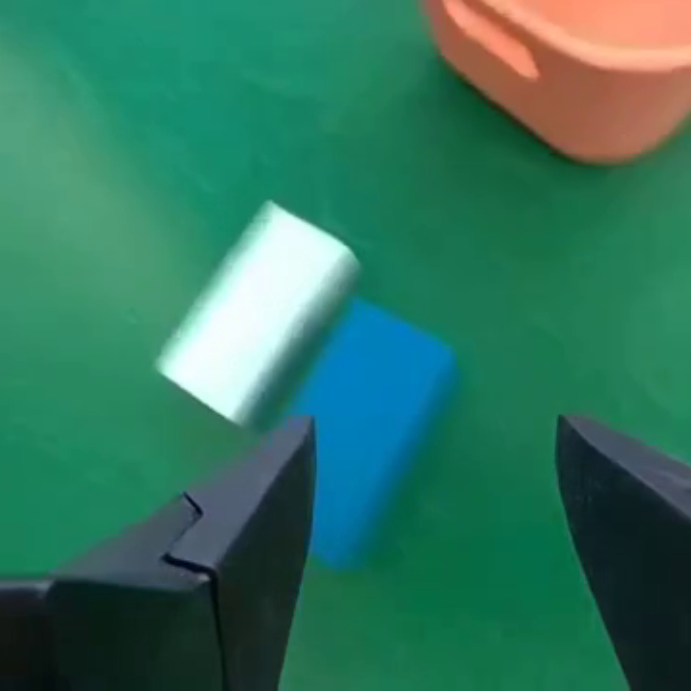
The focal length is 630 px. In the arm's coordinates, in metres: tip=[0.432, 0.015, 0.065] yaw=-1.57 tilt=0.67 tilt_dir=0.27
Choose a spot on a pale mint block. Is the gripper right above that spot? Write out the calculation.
Pale mint block: pixel (258, 313)
Going straight down, the gripper lands at: (479, 474)
Gap right in the image: about -0.061 m
Gap up in the image: about 0.045 m
Image right, in the arm's axes = (cos(yaw), sin(yaw)) = (cos(-1.57), sin(-1.57)) = (0.001, -1.000)
Image up, in the arm's axes = (-sin(yaw), cos(yaw)) = (1.000, 0.001)
Move = gap right * image right + gap up * image up = -0.061 * (0.001, -1.000) + 0.045 * (1.000, 0.001) = (0.045, 0.061) m
New position = tip + move = (0.432, 0.015) + (0.045, 0.061) = (0.477, 0.076) m
Distance to move = sqrt(0.045^2 + 0.061^2) = 0.076 m
Lined up (within 0.02 m)? 0.076 >= 0.02, so no
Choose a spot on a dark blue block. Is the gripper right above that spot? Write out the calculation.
Dark blue block: pixel (365, 427)
Going straight down, the gripper lands at: (479, 474)
Gap right in the image: about -0.025 m
Gap up in the image: about 0.009 m
Image right, in the arm's axes = (cos(yaw), sin(yaw)) = (cos(-1.57), sin(-1.57)) = (0.001, -1.000)
Image up, in the arm's axes = (-sin(yaw), cos(yaw)) = (1.000, 0.001)
Move = gap right * image right + gap up * image up = -0.025 * (0.001, -1.000) + 0.009 * (1.000, 0.001) = (0.009, 0.025) m
New position = tip + move = (0.432, 0.015) + (0.009, 0.025) = (0.441, 0.040) m
Distance to move = sqrt(0.009^2 + 0.025^2) = 0.027 m
Lined up (within 0.02 m)? 0.027 >= 0.02, so no
